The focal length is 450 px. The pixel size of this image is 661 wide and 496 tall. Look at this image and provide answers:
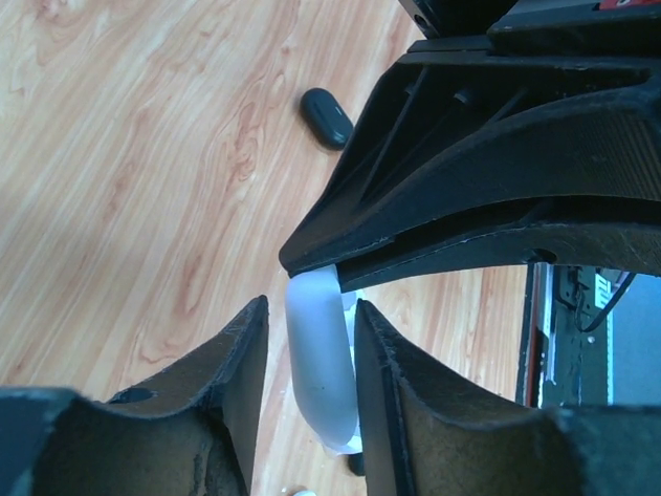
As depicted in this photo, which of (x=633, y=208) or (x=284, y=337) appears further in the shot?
(x=284, y=337)

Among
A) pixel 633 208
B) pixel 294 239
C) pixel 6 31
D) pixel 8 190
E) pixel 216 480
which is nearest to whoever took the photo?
pixel 216 480

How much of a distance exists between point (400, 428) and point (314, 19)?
51.0 cm

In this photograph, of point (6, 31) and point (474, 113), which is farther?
point (6, 31)

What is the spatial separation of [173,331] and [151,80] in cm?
21.3

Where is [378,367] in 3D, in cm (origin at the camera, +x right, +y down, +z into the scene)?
(0.9, 2.4, 9.0)

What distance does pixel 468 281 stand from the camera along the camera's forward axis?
0.504 meters

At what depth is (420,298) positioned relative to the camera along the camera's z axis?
18.24 inches

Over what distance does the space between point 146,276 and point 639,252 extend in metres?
0.314

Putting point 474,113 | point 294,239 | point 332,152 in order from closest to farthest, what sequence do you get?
point 474,113 < point 294,239 < point 332,152

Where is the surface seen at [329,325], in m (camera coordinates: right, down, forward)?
(-0.001, 0.025, 0.145)

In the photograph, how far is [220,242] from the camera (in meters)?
0.372

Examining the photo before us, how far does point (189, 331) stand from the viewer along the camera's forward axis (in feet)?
1.115

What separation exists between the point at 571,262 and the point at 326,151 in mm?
356

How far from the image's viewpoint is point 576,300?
58.1 centimetres

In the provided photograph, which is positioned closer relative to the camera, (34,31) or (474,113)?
(474,113)

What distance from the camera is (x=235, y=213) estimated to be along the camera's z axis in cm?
38.6

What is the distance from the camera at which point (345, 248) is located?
14.1 centimetres

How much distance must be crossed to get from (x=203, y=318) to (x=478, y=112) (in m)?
0.280

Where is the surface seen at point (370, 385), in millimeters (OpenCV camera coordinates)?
(8, 29, 97)

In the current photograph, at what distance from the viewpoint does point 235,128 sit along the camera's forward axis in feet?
1.340

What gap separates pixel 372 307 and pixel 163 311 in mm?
245

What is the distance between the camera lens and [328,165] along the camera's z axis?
17.74 inches
